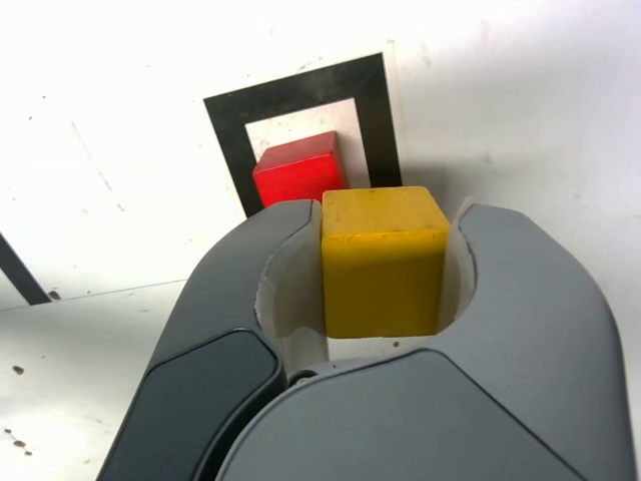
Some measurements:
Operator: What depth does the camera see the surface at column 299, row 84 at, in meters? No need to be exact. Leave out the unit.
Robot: 0.20
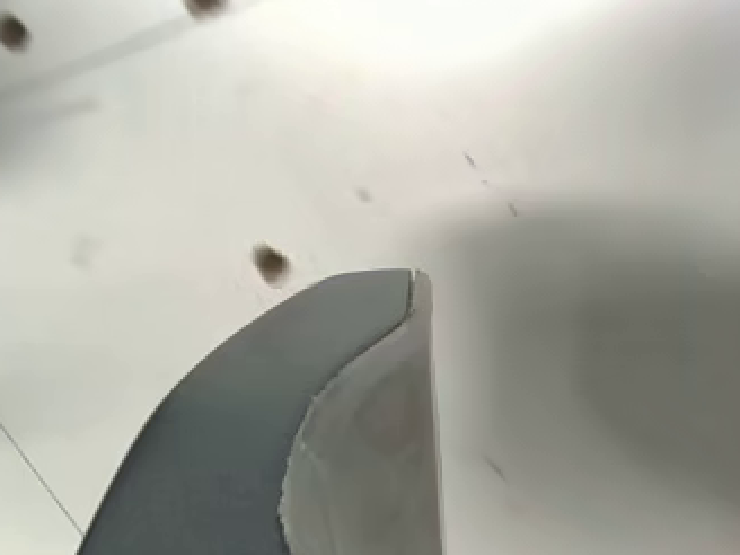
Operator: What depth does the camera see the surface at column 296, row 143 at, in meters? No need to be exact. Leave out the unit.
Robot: 0.22
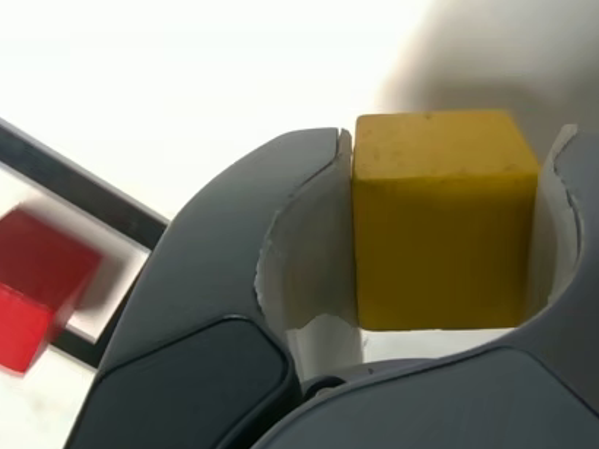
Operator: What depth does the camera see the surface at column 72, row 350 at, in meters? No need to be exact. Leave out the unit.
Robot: 0.28
